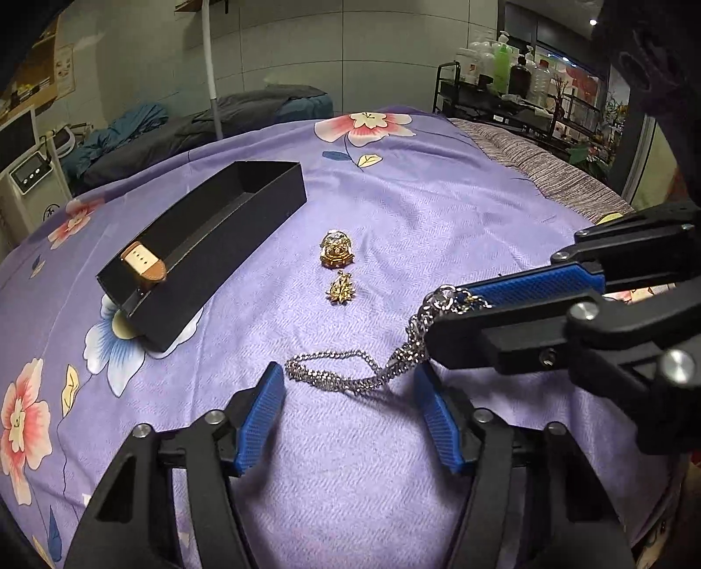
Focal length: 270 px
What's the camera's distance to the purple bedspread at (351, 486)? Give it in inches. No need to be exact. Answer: It's 4 in away.
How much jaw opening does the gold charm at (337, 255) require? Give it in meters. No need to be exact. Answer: It's about 0.02 m across.
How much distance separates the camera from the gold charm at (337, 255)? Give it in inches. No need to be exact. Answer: Estimated at 7 in.
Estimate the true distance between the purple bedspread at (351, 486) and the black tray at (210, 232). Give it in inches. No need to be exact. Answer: approx 7 in
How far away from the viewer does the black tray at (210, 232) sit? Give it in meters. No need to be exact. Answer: That's 0.16 m.
